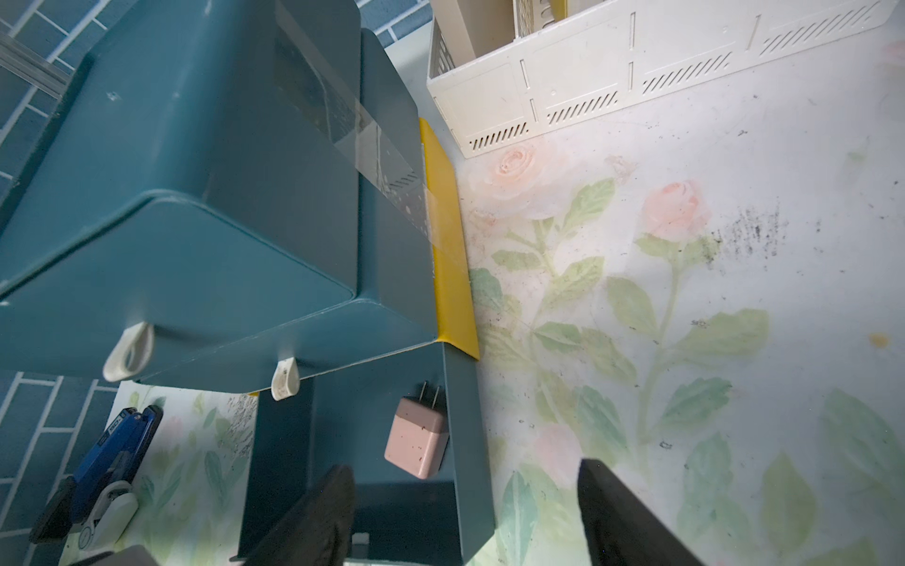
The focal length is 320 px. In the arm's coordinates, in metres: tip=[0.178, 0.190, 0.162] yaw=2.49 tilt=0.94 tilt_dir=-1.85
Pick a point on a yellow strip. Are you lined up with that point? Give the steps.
Yellow strip: at (457, 331)
Spot straight below the gripper: (554, 450)
Gap right in the picture ≈ -0.051 m
Gap up in the picture ≈ 0.073 m
Picture right, in the arm's axes = (cos(yaw), sin(yaw)) = (cos(2.49), sin(2.49)) = (-0.795, 0.606)
Picture up, in the arm's axes = (-sin(yaw), cos(yaw)) = (-0.606, -0.795)
Move = gap right * picture right + gap up * picture up = -0.051 * (-0.795, 0.606) + 0.073 * (-0.606, -0.795) = (-0.004, -0.089) m
New position = tip + move = (0.178, 0.190) + (-0.004, -0.089) = (0.174, 0.101) m
Length of the move = sqrt((-0.004)^2 + (-0.089)^2) = 0.089 m
Lined up (within 0.02 m)? 0.089 >= 0.02, so no
